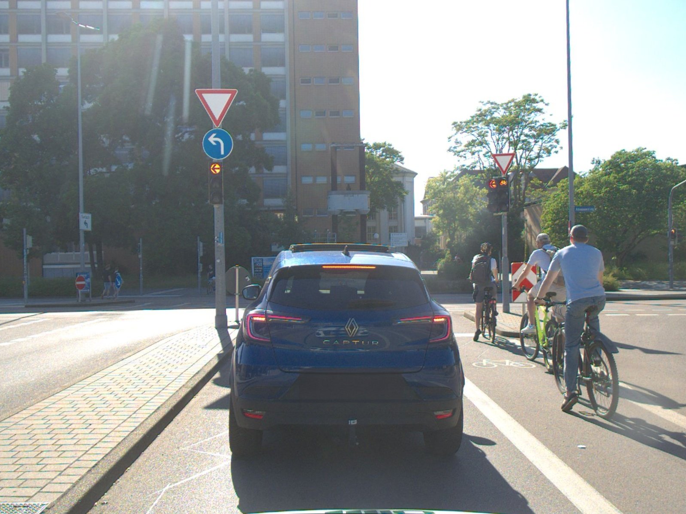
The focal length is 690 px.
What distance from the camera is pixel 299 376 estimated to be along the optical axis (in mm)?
4800

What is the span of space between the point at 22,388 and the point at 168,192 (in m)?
48.7

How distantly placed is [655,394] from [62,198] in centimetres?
4845

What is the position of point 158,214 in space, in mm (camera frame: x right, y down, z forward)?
(-13510, -2946, 50747)

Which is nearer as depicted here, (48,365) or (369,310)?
(369,310)

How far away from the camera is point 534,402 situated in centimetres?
741

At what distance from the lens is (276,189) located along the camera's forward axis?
3131 inches

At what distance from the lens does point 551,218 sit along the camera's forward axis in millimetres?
46419

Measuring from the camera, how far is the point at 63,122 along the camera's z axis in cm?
4946

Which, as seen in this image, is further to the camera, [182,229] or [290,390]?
[182,229]

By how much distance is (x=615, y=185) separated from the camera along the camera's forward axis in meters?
42.7

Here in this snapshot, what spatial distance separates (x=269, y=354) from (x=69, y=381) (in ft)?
15.5

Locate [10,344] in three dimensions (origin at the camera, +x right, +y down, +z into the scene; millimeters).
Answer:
(-6340, 1599, 13236)

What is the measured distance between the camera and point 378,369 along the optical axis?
15.9 ft

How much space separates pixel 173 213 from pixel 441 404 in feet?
158

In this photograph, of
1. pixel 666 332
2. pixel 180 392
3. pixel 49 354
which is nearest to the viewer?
pixel 180 392

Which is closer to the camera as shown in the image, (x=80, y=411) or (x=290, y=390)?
(x=290, y=390)

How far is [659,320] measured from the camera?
15.6m

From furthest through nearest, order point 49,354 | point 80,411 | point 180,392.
point 49,354 > point 180,392 > point 80,411

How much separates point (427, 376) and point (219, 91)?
10206 millimetres

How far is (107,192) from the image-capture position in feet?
158

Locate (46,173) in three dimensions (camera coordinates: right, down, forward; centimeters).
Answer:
(-2099, -562, 4901)

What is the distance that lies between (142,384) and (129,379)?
1.30 ft
